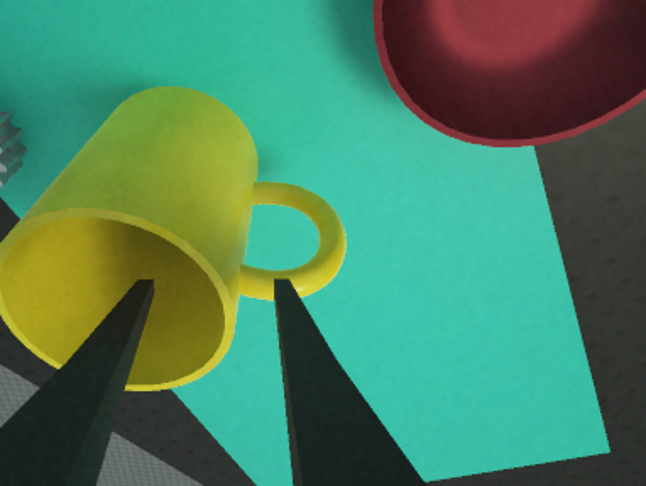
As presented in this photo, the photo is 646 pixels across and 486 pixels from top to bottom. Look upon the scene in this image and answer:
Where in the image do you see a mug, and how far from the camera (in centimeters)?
(168,190), 13.8 centimeters

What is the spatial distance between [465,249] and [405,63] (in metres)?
0.111

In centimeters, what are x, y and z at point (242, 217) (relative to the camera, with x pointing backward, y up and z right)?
(-17.2, 0.9, -3.0)

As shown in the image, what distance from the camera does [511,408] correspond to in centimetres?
33.7

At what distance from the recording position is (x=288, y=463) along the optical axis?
14.78 inches

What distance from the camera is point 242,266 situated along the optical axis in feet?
0.521

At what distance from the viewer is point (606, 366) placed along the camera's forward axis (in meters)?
0.318

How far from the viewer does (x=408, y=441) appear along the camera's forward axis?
0.358 m

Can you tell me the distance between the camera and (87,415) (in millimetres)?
88

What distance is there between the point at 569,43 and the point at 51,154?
0.226 m

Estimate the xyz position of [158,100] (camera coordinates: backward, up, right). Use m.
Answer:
(-0.185, 0.058, -0.067)

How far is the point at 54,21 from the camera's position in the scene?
179mm

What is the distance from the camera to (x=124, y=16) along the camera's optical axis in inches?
7.11
